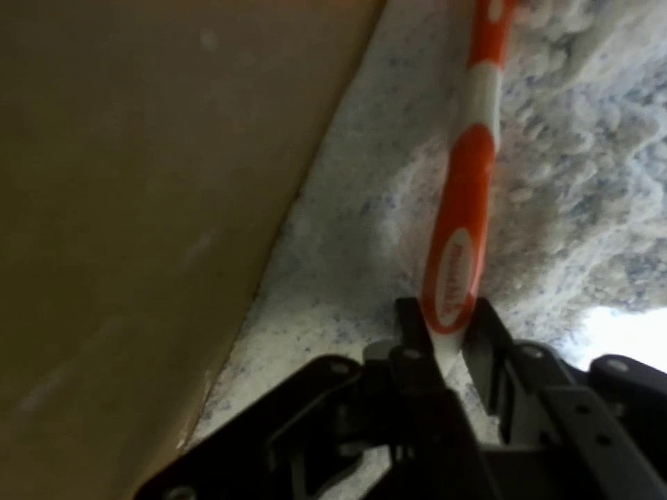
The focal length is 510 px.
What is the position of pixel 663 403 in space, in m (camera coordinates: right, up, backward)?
(0.067, -0.031, -0.101)

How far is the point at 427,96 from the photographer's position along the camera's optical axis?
156 mm

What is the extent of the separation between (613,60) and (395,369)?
4.48 inches

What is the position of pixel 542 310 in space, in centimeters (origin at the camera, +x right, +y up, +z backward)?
(6.9, -2.0, -16.5)

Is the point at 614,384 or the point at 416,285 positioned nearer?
the point at 614,384

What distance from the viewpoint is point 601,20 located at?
5.78 inches

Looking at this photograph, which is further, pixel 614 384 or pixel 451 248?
pixel 451 248

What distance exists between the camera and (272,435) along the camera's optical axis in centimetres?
9.4

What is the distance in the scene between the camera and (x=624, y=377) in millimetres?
108

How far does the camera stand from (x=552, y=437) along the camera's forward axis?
0.288 ft

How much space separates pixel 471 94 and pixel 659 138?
0.060m

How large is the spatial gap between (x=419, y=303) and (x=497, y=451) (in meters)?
0.070

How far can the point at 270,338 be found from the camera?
6.84 inches

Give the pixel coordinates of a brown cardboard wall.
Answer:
(108, 243)

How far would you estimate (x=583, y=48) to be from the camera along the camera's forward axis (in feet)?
0.491

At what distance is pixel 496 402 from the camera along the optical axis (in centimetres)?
10.8

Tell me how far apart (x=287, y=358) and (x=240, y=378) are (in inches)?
0.71
